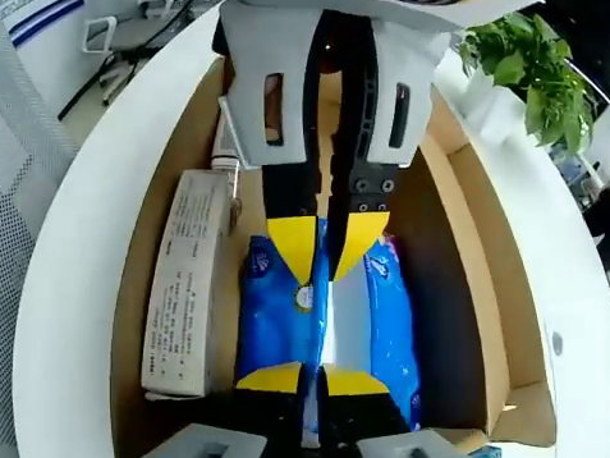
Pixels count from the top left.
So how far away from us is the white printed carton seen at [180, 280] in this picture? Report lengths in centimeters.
Around 10.9 centimeters.
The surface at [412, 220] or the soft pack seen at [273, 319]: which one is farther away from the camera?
Looks like the surface at [412, 220].
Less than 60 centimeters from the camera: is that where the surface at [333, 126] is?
yes
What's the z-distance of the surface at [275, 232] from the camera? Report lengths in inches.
It's 4.5 inches away.
